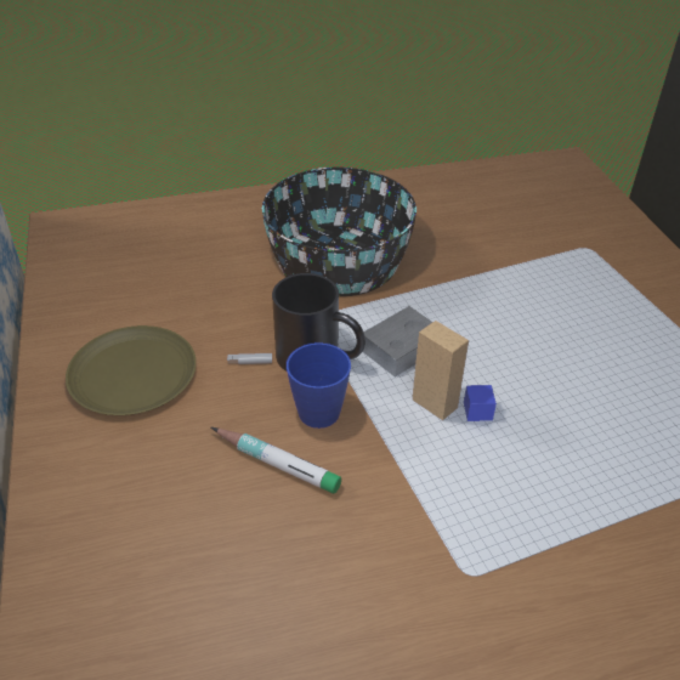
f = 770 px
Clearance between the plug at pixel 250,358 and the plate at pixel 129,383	34 mm
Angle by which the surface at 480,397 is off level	2 degrees
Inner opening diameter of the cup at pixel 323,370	60 mm
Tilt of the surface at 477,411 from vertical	0 degrees
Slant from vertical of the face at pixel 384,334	90 degrees
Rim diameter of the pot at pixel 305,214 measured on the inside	187 mm
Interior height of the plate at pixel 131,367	8 mm
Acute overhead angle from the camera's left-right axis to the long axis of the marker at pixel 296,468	29 degrees
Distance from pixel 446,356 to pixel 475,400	72 mm
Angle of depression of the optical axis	42 degrees
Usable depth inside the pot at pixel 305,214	79 mm
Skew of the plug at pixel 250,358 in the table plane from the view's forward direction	86 degrees
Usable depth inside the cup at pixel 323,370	67 mm
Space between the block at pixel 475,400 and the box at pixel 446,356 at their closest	7 mm
